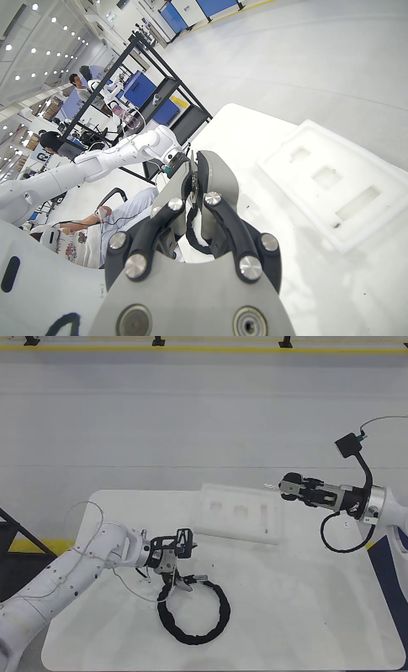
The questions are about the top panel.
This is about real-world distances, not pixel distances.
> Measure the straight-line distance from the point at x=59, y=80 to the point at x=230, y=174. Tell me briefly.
Roughly 789.2 cm.
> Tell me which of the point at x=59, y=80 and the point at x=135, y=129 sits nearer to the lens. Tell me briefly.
Should be the point at x=135, y=129.
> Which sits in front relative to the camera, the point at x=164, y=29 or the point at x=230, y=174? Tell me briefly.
The point at x=230, y=174.
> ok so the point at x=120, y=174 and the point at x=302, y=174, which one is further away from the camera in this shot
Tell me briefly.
That's the point at x=120, y=174.
